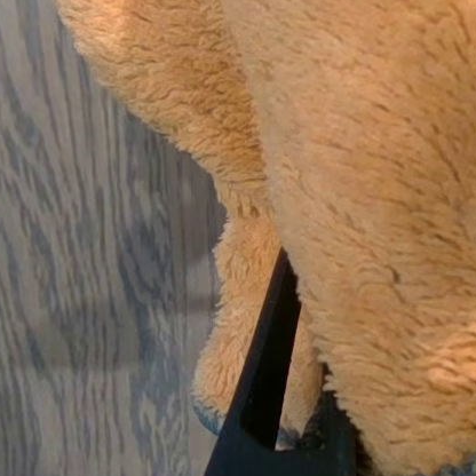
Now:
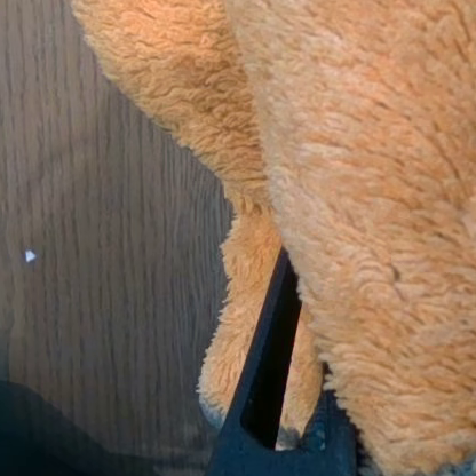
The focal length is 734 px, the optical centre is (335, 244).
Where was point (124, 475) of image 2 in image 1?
out of view
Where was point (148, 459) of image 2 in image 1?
out of view
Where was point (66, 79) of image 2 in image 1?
out of view
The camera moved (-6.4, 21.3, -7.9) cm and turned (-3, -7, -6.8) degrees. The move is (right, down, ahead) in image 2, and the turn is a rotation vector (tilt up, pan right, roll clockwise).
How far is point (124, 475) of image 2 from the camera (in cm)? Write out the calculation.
Match in image 1: out of view, so can't triangulate
Depth by eye ~ 54.9 cm
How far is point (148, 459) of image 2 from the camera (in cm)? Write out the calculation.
Match in image 1: out of view, so can't triangulate
Depth by eye ~ 54.2 cm
